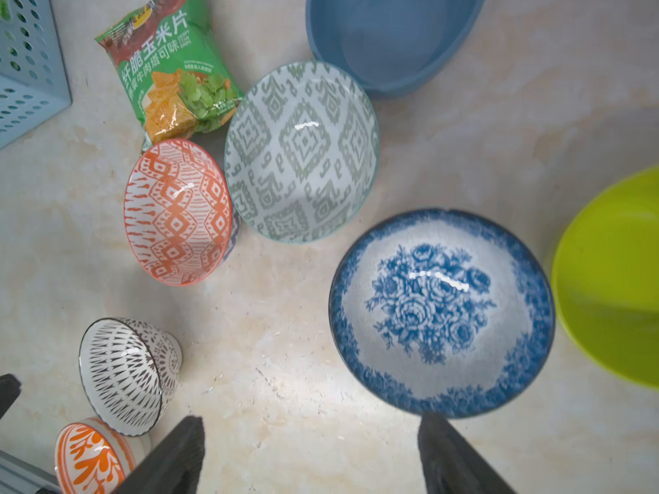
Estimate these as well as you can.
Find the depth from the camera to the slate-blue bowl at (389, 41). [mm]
216mm
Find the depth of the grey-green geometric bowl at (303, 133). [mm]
239mm
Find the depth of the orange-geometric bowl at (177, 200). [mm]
284mm
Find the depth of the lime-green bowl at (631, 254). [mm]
178mm
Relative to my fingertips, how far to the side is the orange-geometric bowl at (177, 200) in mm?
left: 135mm
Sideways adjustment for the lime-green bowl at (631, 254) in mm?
right: 207mm
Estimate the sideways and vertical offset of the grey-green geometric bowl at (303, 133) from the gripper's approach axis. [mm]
left: 5mm / up: 70mm
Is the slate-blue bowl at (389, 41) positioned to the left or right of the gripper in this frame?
right
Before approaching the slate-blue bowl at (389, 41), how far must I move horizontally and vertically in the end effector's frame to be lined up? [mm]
right: 62mm / up: 133mm
